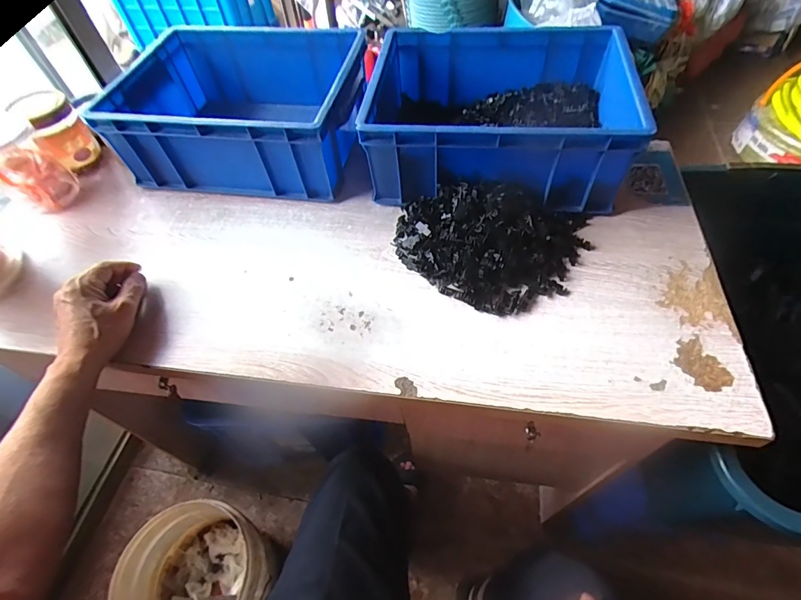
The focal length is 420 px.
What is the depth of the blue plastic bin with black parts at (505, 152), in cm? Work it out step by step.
Opposite edges: (356, 120), (655, 122)
Physical size ≈ 42.6 cm
Apparent size = √((655 - 356)² + (122 - 120)²) = 299 px
Distance = focal length · physical size / apparent size = 420 · 42.6 / 299 = 59.8 cm
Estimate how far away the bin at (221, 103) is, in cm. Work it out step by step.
Opposite edges: (83, 110), (356, 115)
Physical size ≈ 42.8 cm
Apparent size = √((356 - 83)² + (115 - 110)²) = 273 px
Distance = focal length · physical size / apparent size = 420 · 42.8 / 273 = 65.8 cm
